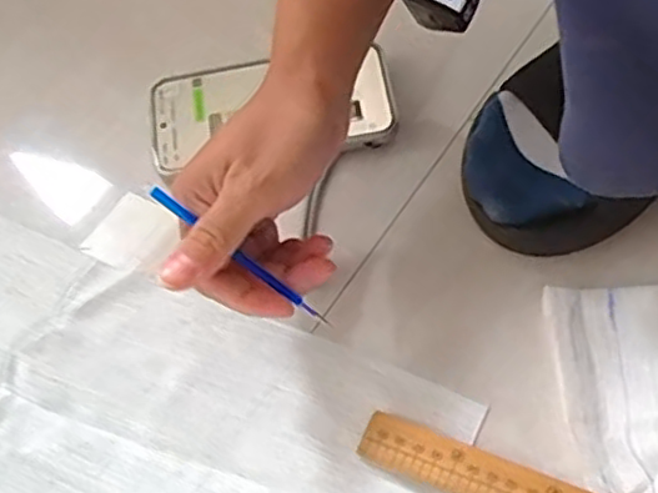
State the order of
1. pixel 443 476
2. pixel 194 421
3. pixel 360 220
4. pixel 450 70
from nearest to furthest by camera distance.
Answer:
pixel 443 476, pixel 194 421, pixel 360 220, pixel 450 70

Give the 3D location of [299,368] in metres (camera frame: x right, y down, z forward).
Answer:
(-0.016, 0.068, 0.424)

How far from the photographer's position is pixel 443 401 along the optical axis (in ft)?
1.342

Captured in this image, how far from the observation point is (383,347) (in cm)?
42.6

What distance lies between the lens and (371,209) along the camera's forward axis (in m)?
0.465

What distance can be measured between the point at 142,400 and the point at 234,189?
5.83 inches

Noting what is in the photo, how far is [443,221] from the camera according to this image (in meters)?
0.458

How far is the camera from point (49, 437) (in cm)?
41.5

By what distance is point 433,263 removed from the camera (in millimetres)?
447

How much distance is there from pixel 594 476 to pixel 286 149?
22.1 centimetres

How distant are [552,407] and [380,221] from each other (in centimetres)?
14.8

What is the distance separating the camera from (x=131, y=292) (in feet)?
1.483

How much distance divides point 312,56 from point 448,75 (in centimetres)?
18.2

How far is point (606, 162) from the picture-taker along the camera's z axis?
0.309 metres

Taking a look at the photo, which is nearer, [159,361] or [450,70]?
[159,361]

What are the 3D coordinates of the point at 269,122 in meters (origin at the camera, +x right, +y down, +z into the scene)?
(-0.026, -0.055, 0.345)

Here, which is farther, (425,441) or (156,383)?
(156,383)

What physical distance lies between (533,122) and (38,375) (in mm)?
311

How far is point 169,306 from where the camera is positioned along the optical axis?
0.448 metres

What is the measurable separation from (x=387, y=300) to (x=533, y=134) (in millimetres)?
128

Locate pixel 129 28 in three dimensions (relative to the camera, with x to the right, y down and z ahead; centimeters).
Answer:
(-13.9, -15.2, 55.2)

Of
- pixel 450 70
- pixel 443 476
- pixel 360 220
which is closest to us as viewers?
pixel 443 476
